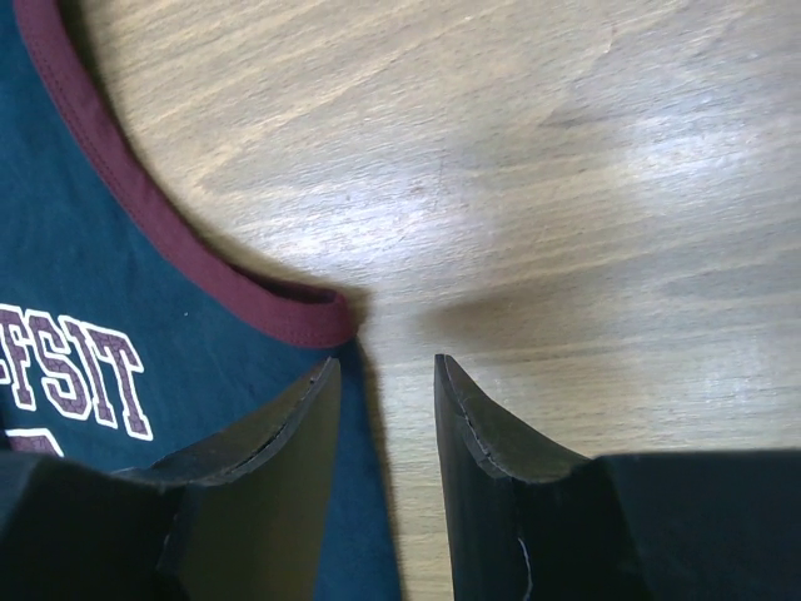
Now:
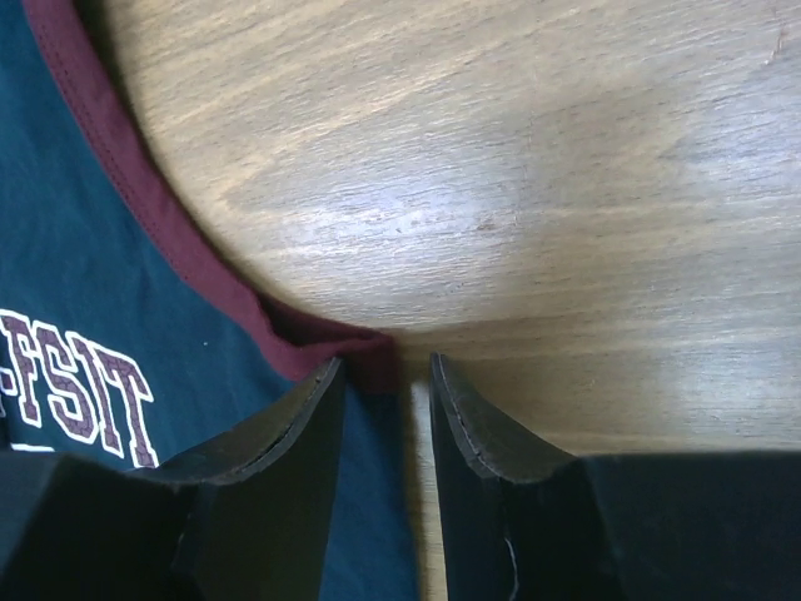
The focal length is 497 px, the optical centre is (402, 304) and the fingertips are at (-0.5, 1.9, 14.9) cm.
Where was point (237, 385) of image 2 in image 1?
[217, 348]
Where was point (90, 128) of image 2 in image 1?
[79, 130]
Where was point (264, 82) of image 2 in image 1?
[230, 84]
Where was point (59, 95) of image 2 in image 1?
[50, 102]
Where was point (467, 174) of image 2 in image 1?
[399, 149]
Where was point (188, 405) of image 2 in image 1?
[175, 370]
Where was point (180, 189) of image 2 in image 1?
[161, 179]
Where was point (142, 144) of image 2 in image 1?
[125, 142]
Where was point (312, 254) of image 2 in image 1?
[278, 225]
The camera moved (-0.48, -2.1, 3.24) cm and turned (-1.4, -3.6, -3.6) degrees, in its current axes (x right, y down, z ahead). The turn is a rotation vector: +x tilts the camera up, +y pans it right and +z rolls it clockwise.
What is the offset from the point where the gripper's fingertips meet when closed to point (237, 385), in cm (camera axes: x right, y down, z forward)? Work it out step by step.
Match in image 1: (217, 348)
Lens distortion: small
Corrected for the turn = (217, 348) rotated by (1.4, 3.6, 3.6) degrees = (250, 325)
Disparity in y = 325 - 385 = -60 px
Pixels from centre = 325 - 304 = 21 px
Depth = (focal length · move down - pixels from centre · move ahead) / disparity = (497 · (-2.1) - 21 · 3.24) / (-60) = (-1043.7 - 68.04) / (-60) = -1111.74 / (-60) = 18.5 cm
Right of the camera = (x - centre x) · depth / focal length = (237 - 402) · 18.5 / 497 = -6.1 cm
Down from the camera = (y - centre y) · depth / focal length = (385 - 304) · 18.5 / 497 = 3.0 cm
Offset = (right, down, depth) - fingertips = (-6.1, 3.0, 18.5) - (-0.5, 1.9, 14.9) = (-5.6, 1.1, 3.6) cm
Between the fingers? no
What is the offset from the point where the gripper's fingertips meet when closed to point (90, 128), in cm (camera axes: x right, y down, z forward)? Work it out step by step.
Match in image 1: (79, 130)
Lens distortion: small
Corrected for the turn = (79, 130) rotated by (1.4, 3.6, 3.6) degrees = (130, 104)
Disparity in x = 130 - 90 = 40 px
Pixels from centre = 130 - 402 = -272 px
Depth = (focal length · move right - pixels from centre · move ahead) / disparity = (497 · (-0.48) - (-272) · 3.24) / 40 = (-238.56 - (-881.28)) / 40 = 642.72 / 40 = 16.1 cm
Right of the camera ≈ -10.3 cm
Down from the camera ≈ -5.8 cm
Offset = (right, down, depth) - fingertips = (-10.3, -5.8, 16.1) - (-0.5, 1.9, 14.9) = (-9.8, -7.7, 1.2) cm
Between the fingers? no
